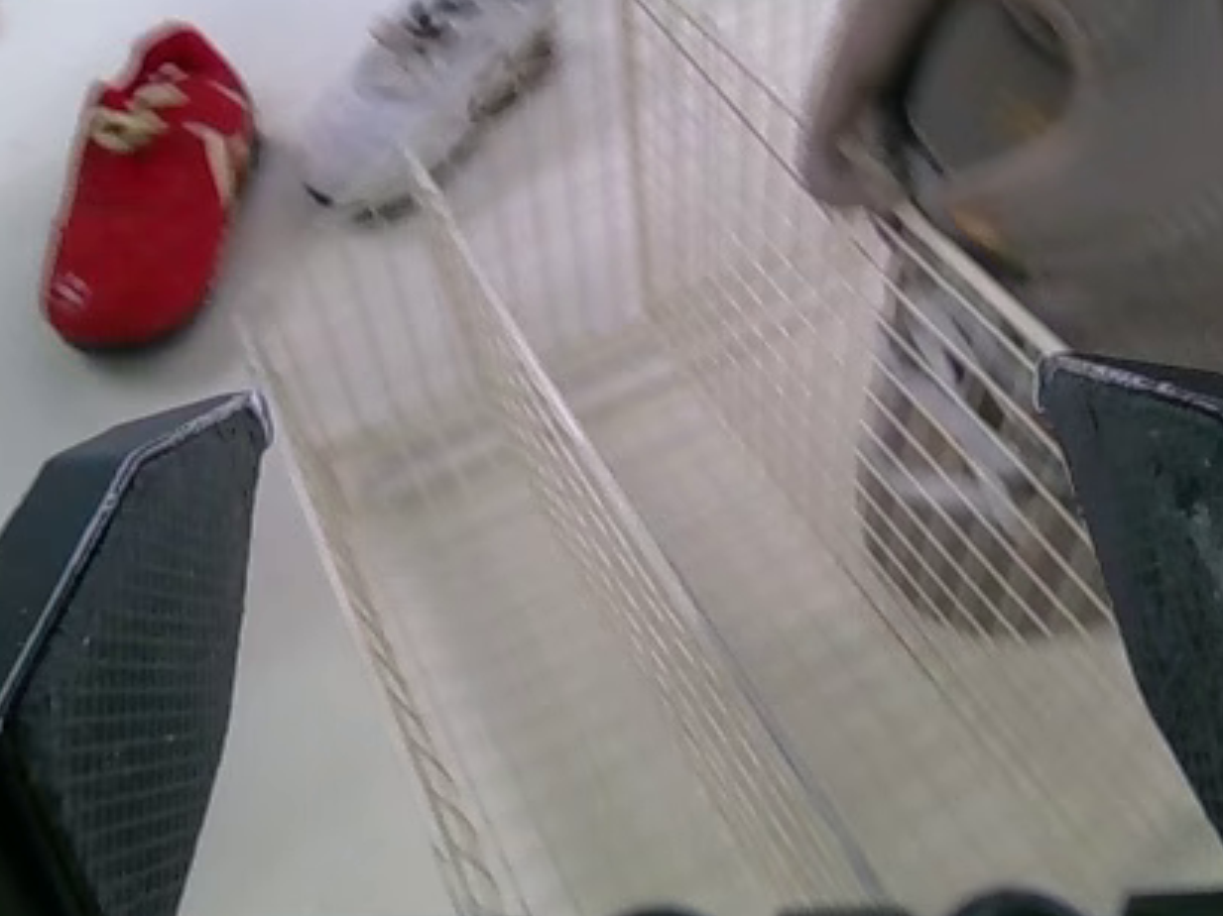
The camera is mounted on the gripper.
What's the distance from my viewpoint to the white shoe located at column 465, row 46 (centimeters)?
51.5 centimeters
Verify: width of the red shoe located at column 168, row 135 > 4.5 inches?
No
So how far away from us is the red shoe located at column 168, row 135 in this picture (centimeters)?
49.0 centimeters
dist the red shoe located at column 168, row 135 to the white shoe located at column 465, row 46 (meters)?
0.134 meters
